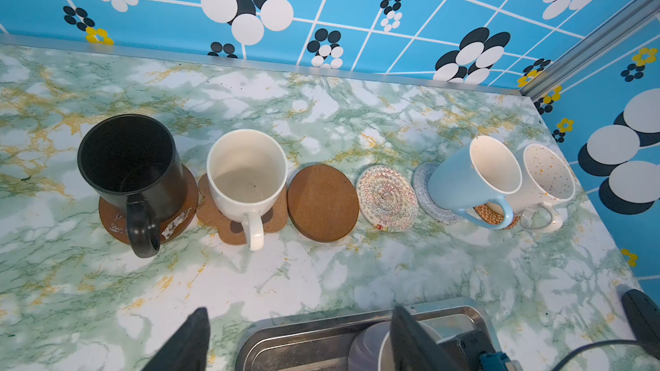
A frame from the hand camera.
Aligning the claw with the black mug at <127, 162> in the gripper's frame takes 19.6 cm to the left and 4.3 cm down.
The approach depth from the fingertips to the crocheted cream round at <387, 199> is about 29.3 cm.
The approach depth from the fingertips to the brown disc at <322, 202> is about 26.3 cm.
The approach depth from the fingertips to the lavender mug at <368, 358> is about 10.0 cm.
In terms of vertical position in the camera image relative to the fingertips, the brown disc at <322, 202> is further up.
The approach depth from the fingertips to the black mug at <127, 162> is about 21.7 cm.
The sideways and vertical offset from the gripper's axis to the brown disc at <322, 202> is 4.0 cm to the right and 12.5 cm down.
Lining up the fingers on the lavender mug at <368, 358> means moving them 7.6 cm to the right and 19.7 cm down.
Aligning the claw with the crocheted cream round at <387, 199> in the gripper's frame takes 14.6 cm to the right and 13.8 cm down.
